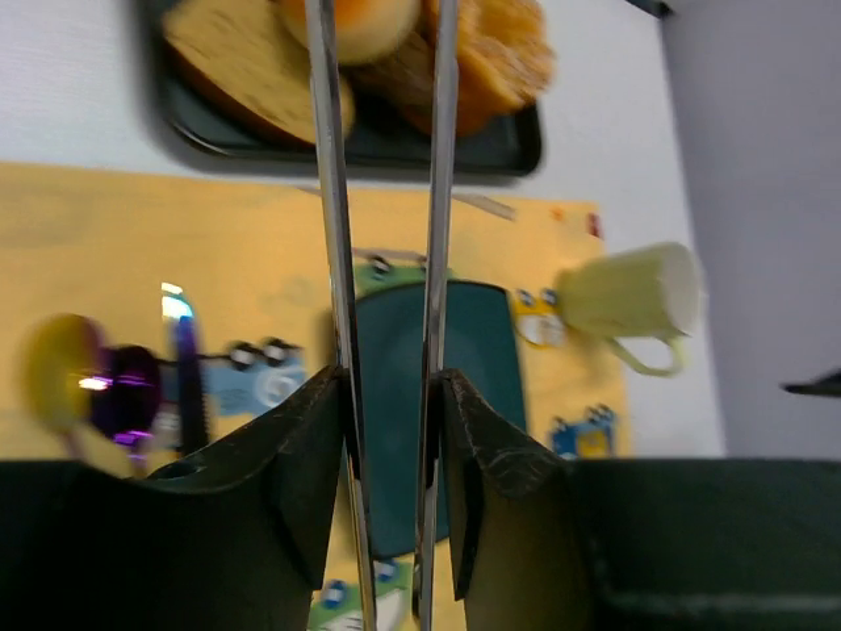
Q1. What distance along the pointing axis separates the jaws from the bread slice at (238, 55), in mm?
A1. 224 millimeters

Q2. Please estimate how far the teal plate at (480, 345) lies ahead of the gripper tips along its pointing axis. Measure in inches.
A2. 6.4 inches

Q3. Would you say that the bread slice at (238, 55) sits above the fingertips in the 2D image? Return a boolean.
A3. true

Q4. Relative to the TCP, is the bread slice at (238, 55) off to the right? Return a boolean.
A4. false

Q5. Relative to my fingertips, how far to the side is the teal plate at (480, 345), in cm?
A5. 5.9 centimeters right

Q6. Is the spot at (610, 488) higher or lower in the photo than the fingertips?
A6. lower

